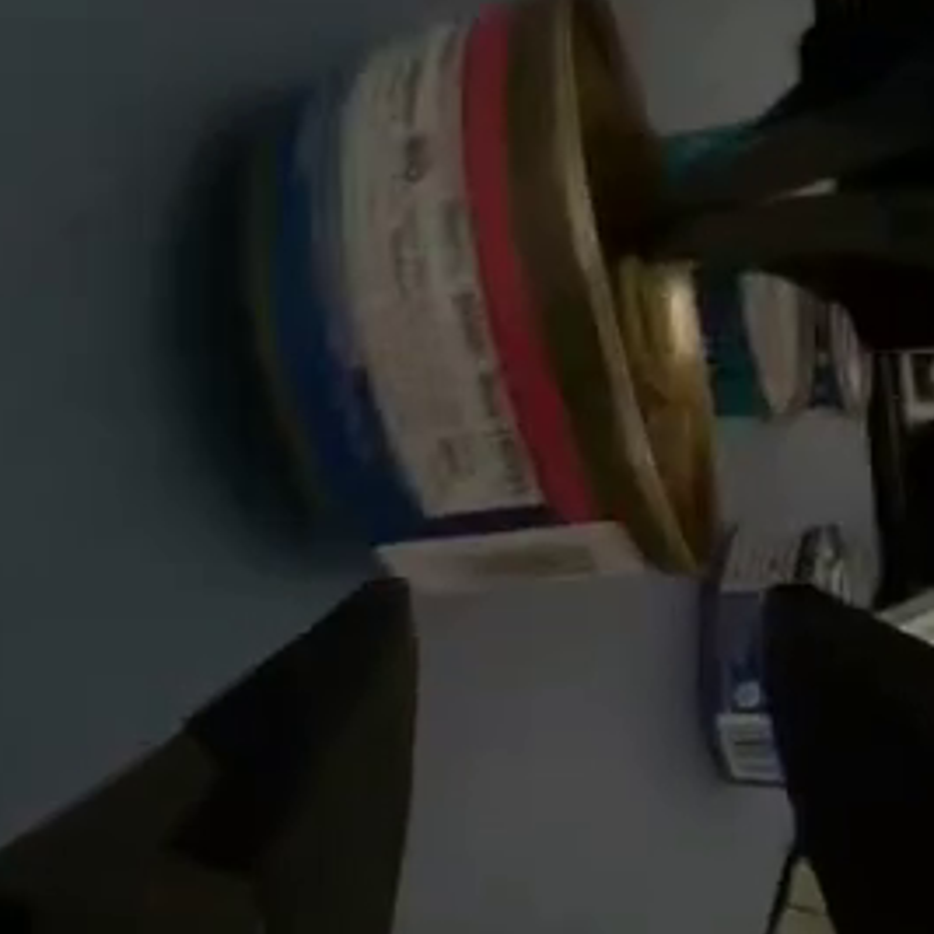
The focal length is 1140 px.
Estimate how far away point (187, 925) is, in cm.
4.9
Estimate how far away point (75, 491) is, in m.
0.135
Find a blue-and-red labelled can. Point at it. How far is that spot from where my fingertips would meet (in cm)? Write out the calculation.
Where the fingertips would meet: at (591, 631), depth ≈ 11.0 cm
Blue-and-red labelled can: at (421, 400), depth ≈ 14.9 cm
Ahead = object depth - fingertip depth = 14.9 - 11.0 = 3.9 cm
Right of the fingertips ≈ -1.9 cm
Down from the fingertips ≈ -2.3 cm
Distance = √(ahead² + right² + down²) = √(3.9² + (-1.9)² + (-2.3)²) = 4.9 cm
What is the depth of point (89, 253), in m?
0.139
